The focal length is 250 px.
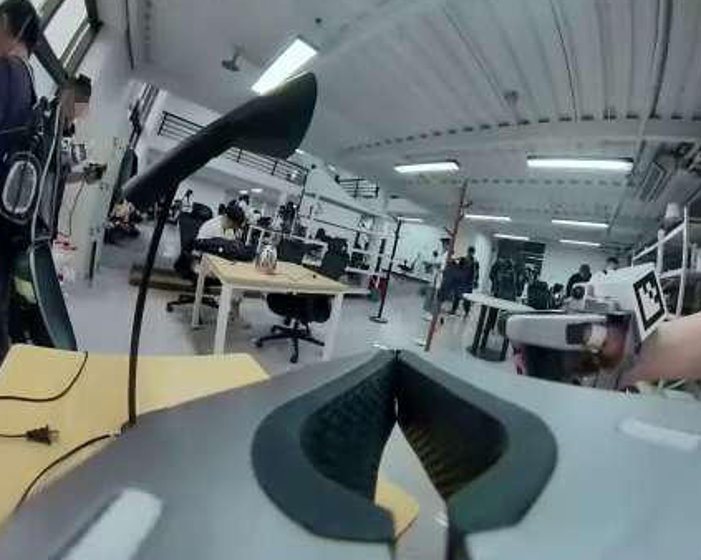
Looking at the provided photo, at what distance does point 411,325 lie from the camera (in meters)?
4.074

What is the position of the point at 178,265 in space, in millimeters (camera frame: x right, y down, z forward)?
(-1778, -81, 2404)

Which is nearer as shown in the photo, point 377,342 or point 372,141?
point 377,342

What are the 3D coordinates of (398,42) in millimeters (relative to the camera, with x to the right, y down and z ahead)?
(340, -1984, 1486)

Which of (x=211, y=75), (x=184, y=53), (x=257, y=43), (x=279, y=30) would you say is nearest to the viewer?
(x=279, y=30)

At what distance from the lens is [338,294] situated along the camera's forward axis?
7.072ft

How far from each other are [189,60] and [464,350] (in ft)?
17.407

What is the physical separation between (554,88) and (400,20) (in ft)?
5.090

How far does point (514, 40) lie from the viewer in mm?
1062

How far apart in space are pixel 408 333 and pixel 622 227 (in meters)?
4.858

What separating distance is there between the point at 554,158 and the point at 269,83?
3.223 meters

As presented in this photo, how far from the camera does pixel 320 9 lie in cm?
128.2

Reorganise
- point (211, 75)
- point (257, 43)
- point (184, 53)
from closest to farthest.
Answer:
point (257, 43) → point (184, 53) → point (211, 75)

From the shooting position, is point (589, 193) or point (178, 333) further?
point (589, 193)

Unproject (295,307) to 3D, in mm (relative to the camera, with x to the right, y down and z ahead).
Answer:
(-480, 245, 2248)

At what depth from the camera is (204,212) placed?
2576 millimetres

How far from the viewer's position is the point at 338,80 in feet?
7.412

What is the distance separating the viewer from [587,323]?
184mm

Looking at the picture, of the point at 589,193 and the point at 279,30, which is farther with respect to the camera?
the point at 589,193

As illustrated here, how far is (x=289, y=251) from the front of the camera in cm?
371.6

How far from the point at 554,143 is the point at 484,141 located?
0.924 meters

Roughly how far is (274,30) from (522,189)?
4.659 metres

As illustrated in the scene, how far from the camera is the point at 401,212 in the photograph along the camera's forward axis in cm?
512.4
